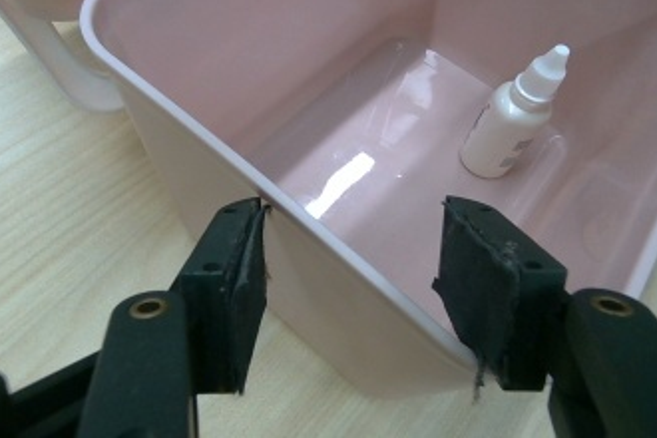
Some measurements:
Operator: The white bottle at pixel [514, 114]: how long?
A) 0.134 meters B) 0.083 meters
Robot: B
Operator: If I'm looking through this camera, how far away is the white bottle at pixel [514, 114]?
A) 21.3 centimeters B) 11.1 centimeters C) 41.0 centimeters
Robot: A
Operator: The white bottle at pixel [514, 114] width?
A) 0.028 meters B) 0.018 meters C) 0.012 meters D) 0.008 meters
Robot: A
